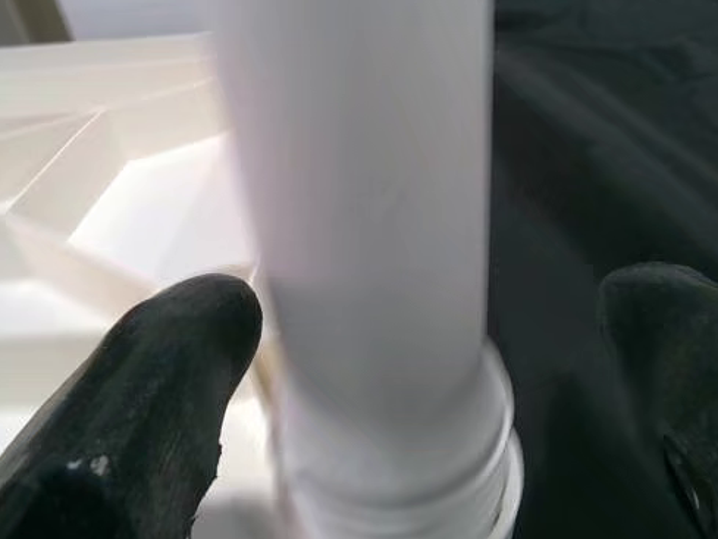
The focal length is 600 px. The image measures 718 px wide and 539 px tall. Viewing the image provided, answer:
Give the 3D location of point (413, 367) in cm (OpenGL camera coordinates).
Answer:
(0.8, -1.5, -9.2)

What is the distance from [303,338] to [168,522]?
0.107 feet

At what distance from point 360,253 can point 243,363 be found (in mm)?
25

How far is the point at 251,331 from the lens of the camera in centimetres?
9.1

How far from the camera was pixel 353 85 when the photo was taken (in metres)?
0.064

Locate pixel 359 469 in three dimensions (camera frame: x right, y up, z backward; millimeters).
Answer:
(0, -33, -100)

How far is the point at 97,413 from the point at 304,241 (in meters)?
0.035

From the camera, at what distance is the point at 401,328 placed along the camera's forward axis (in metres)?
0.087

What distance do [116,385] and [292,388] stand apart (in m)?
0.040

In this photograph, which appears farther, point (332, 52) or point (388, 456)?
point (388, 456)

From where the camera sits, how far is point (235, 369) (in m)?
0.086

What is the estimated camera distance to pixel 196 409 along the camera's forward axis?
75mm

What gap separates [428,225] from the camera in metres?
0.078

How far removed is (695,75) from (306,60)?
0.403 meters

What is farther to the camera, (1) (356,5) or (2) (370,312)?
(2) (370,312)

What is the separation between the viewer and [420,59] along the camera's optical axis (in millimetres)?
64

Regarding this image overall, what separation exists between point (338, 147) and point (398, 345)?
1.23 inches

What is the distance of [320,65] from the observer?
6.3cm

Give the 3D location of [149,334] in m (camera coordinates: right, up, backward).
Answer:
(-0.026, -0.008, -0.074)

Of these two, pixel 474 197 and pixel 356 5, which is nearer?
pixel 356 5

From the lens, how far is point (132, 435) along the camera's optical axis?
0.063 meters
